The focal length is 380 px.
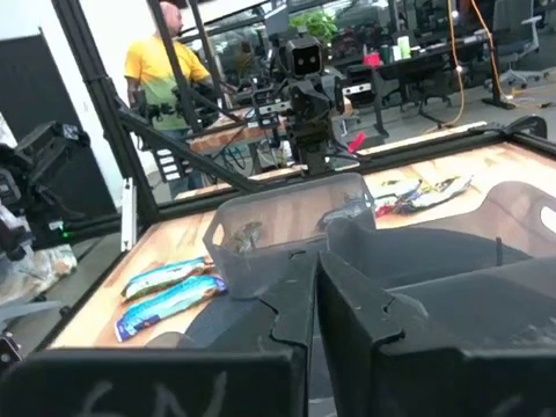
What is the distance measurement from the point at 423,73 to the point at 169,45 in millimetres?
3491

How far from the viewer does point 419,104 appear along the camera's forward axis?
5012 millimetres

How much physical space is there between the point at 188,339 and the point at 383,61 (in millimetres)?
4258

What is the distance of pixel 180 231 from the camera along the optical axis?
71.6 cm

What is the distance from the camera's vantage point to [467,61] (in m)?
4.353

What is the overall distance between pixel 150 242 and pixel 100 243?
2.985 meters

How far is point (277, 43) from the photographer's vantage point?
1.914ft

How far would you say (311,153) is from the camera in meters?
0.730

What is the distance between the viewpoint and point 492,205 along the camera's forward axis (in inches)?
14.58

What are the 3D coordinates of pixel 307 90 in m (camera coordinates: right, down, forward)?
(0.043, -0.170, 0.546)

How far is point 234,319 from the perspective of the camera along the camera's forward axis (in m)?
0.409

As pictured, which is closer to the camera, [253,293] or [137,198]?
[253,293]

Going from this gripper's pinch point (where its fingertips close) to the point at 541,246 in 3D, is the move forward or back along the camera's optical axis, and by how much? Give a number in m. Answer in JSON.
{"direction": "forward", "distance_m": 0.223}

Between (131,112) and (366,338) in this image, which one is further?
(131,112)

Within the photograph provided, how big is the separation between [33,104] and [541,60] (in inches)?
223.10

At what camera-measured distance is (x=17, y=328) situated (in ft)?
7.413

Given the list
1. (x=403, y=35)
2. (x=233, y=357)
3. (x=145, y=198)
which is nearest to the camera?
(x=233, y=357)

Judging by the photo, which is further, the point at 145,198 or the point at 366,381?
the point at 145,198

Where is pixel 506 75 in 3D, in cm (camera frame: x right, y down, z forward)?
(299.6, -173.6, 484.3)

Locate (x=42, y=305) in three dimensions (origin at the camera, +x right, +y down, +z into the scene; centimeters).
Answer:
(-139.2, 57.2, 224.8)

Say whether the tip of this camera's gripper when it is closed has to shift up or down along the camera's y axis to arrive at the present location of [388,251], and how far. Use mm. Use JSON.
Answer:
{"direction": "down", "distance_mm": 30}

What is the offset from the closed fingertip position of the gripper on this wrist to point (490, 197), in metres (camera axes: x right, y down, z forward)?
(0.197, -0.029, 0.259)

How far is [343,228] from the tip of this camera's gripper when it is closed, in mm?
275

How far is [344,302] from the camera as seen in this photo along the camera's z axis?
76 mm

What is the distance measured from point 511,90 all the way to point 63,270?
5382mm

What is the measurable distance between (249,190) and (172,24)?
2.567 meters

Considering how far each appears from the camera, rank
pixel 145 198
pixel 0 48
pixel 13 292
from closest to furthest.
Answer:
pixel 145 198
pixel 13 292
pixel 0 48
